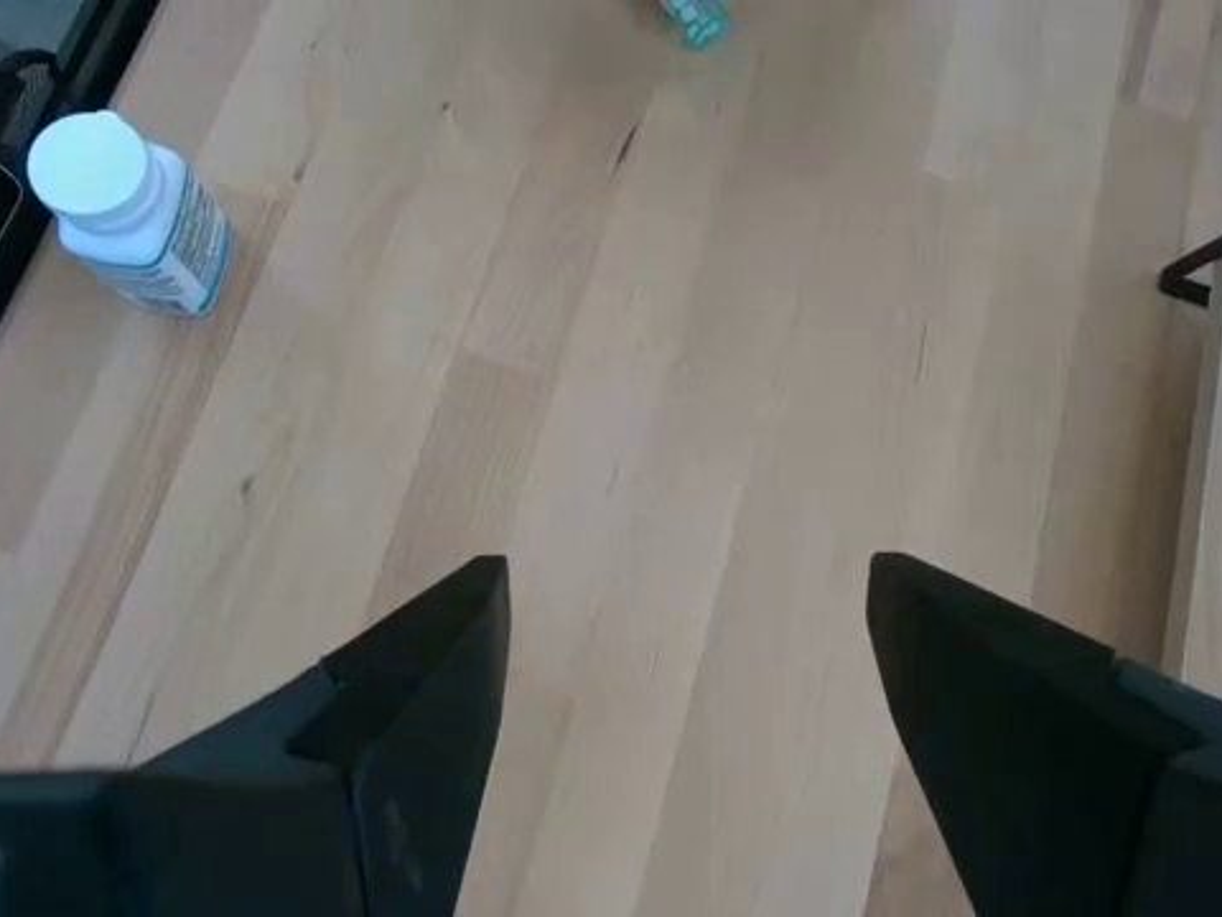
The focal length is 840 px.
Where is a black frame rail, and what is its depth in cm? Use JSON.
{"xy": [1195, 291], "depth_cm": 41.4}
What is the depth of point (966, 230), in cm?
41.5
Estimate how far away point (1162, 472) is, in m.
0.40
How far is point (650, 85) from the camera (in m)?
0.41
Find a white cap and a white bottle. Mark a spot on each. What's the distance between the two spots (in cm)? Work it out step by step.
White cap: pixel (92, 154), depth: about 29.1 cm
White bottle: pixel (143, 220), depth: about 30.4 cm
Offset in the image plane: about 2.3 cm
Depth offset = 30.4 - 29.1 = 1.3 cm
Straight-line distance = sqrt(offset in the image plane^2 + depth offset^2) = sqrt(2.3^2 + 1.3^2) = 2.6 cm
